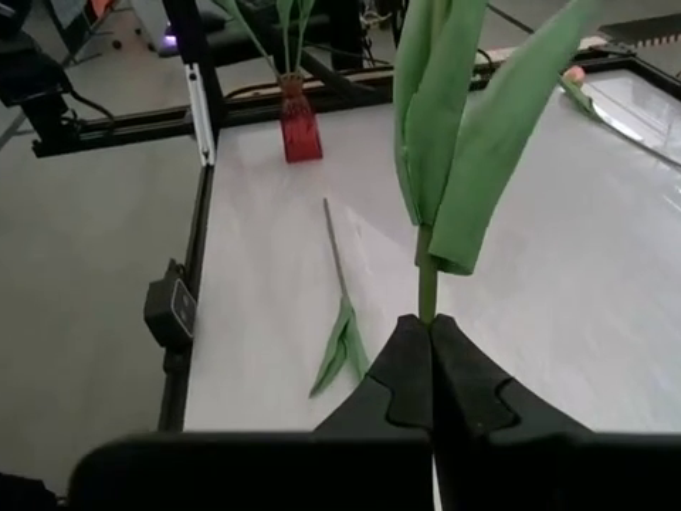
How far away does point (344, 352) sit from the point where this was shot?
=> 0.411 m
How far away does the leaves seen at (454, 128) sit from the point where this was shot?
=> 0.106 m
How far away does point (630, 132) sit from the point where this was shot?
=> 0.635 m
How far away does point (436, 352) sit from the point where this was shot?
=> 0.083 m
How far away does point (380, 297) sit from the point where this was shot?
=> 0.456 m
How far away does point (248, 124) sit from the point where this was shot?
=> 0.787 m
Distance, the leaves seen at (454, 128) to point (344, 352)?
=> 0.328 m
